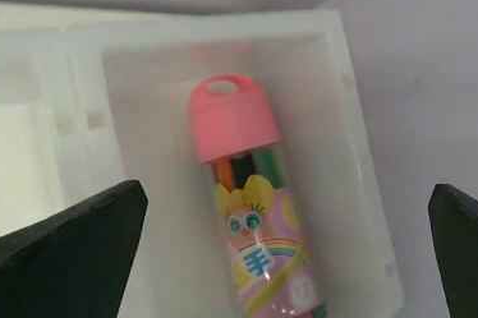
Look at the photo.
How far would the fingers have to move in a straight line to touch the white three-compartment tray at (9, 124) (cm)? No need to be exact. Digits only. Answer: 15
